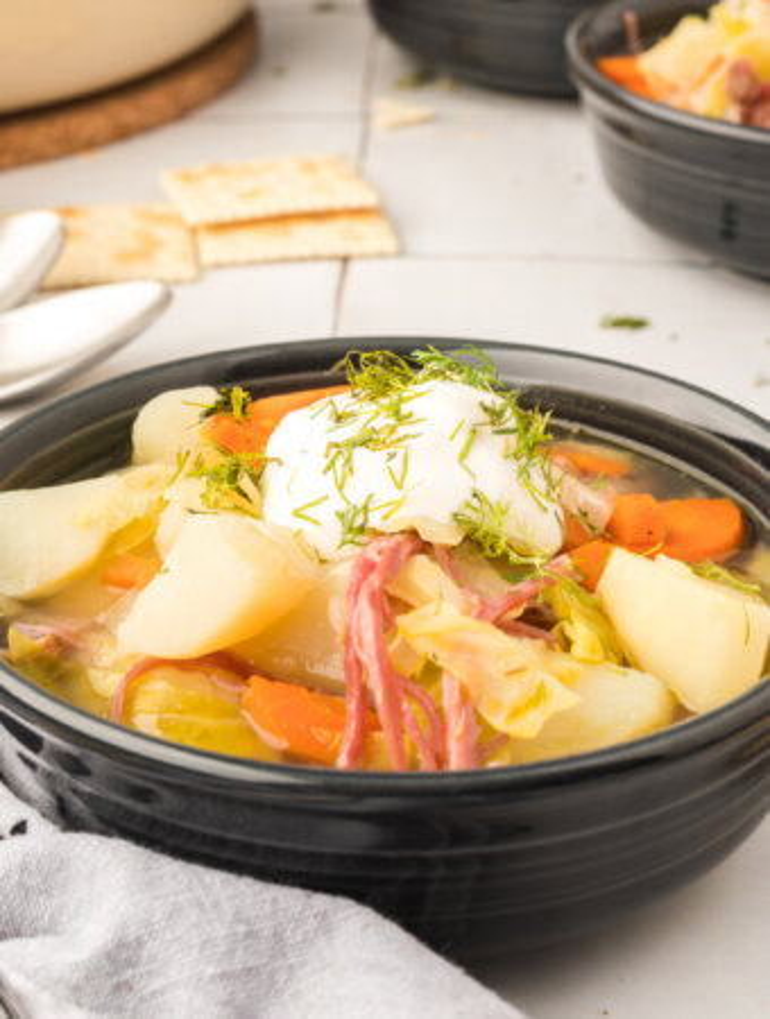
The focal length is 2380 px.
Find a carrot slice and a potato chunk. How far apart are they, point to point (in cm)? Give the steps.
Carrot slice: at (261, 420), depth ≈ 54.9 cm
Potato chunk: at (218, 587), depth ≈ 47.0 cm
Offset across the image ≈ 3.6 cm
Depth offset = 54.9 − 47.0 = 7.9 cm
Distance = √(offset across the image² + depth offset²) = √(3.6² + 7.9²) = 8.7 cm
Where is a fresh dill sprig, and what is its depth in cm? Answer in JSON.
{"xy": [494, 533], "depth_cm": 48.8}
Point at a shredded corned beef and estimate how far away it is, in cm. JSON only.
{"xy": [379, 664], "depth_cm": 45.7}
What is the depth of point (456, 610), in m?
0.468
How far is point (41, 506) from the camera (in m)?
0.523
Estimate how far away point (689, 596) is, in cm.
47.9
